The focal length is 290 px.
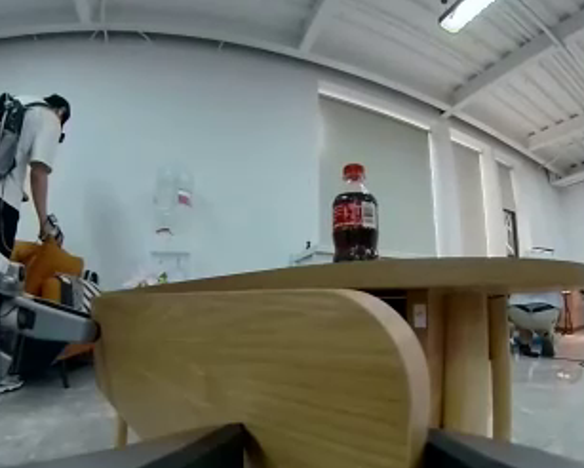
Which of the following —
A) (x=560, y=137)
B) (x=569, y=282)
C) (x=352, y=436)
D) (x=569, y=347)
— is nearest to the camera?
(x=352, y=436)

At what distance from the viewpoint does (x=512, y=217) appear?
3.725m

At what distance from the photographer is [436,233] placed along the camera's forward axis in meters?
3.033

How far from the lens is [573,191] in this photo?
12.186ft

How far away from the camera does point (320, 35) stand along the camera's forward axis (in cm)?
261.6

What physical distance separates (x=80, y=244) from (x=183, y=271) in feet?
2.804

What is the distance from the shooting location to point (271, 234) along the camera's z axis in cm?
227.4

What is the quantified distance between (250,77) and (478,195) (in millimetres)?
3141

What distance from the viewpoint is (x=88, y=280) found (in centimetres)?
178.4

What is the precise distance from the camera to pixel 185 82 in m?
2.376

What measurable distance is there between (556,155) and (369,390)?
5.868 meters

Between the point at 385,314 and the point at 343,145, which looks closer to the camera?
the point at 385,314

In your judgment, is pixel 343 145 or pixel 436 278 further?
pixel 343 145

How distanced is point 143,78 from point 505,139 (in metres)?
4.403

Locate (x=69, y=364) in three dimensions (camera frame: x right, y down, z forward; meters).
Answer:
(-1.529, 0.790, 1.588)

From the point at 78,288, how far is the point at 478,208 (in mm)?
4213

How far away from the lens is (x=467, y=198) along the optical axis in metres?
3.376

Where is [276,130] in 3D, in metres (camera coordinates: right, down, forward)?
(-0.141, -0.903, 2.523)

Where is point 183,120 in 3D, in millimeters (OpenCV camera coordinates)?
(-873, -921, 2290)

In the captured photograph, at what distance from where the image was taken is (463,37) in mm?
2330

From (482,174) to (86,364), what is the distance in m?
4.828

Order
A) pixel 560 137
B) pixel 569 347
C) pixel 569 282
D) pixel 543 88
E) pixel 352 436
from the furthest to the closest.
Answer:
pixel 560 137 > pixel 543 88 > pixel 569 347 > pixel 569 282 > pixel 352 436
